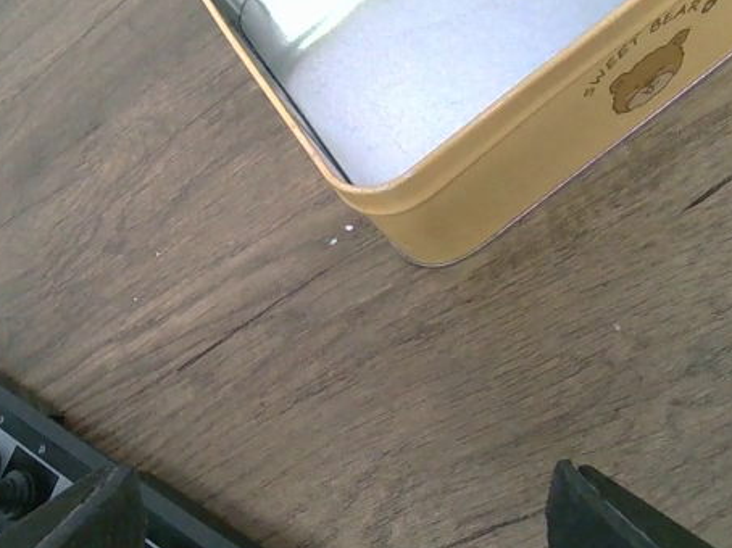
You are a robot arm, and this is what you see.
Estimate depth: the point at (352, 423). 0.213 meters
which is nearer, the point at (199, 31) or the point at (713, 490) The point at (713, 490)
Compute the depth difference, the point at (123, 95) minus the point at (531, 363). 0.132 meters
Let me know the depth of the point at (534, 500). 0.182 meters
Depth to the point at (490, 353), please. 0.201 meters
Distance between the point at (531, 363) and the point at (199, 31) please 0.239 meters
